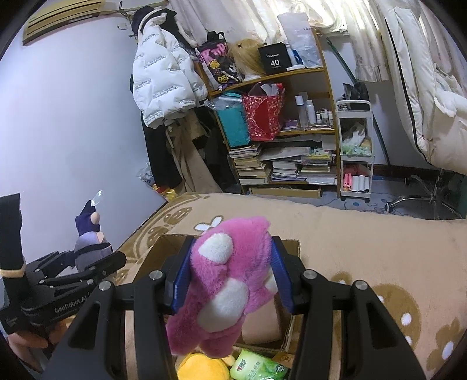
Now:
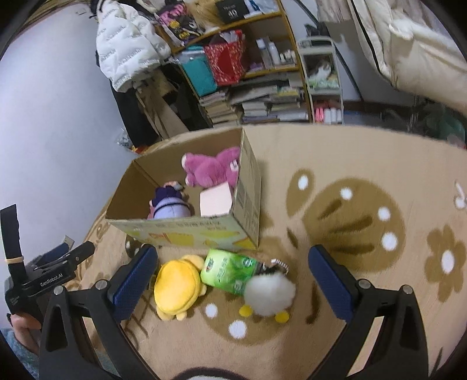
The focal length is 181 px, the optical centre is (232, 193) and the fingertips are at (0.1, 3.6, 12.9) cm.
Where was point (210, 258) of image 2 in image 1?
[242, 359]
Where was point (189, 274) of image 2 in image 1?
[220, 370]
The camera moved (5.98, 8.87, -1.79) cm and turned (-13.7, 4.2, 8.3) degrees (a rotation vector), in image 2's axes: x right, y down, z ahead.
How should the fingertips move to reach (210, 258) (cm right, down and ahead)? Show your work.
Match in image 1: (242, 359)
Lens distortion: too large to triangulate
Estimated depth ≈ 23.7 cm
Right of the camera ≈ -3.1 cm
Down from the camera ≈ 8.9 cm
Offset = (right, down, depth) − fingertips = (-3.1, 8.9, 23.7) − (0.1, 3.6, 12.9) = (-3.2, 5.3, 10.8) cm
Between the fingers? no
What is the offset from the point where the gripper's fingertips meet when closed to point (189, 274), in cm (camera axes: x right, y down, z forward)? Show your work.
Match in image 1: (220, 370)
Lens distortion: too large to triangulate
Estimated depth ≈ 22.1 cm
Right of the camera ≈ -5.8 cm
Down from the camera ≈ 10.8 cm
Offset = (right, down, depth) − fingertips = (-5.8, 10.8, 22.1) − (0.1, 3.6, 12.9) = (-5.9, 7.2, 9.2) cm
Between the fingers? no
